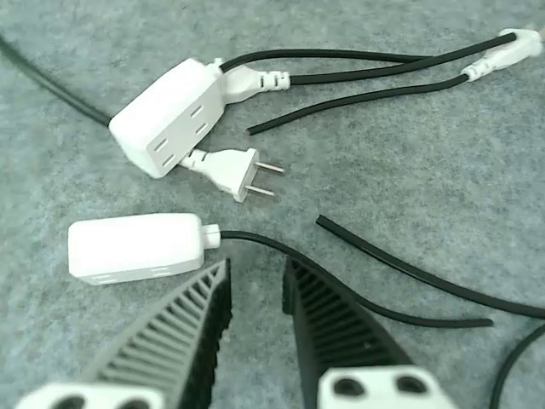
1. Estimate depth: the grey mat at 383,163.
The grey mat at 383,163 sits about 202 millimetres away.
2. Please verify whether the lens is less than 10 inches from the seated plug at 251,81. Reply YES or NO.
YES.
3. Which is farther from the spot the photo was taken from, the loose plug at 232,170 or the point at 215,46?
Probably the point at 215,46.
